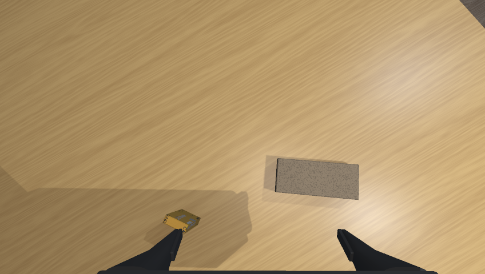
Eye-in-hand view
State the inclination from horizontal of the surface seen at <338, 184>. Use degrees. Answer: 0 deg.
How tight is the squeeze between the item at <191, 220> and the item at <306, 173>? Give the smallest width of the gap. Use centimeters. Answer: 9.1 centimeters.
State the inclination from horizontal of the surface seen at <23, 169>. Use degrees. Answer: 0 deg.
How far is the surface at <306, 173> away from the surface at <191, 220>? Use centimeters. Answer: 13.1 centimeters.
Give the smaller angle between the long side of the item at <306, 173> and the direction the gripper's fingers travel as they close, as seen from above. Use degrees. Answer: 5 deg.
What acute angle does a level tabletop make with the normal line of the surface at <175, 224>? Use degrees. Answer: 89 deg.
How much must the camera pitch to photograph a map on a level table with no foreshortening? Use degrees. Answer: 11 deg.
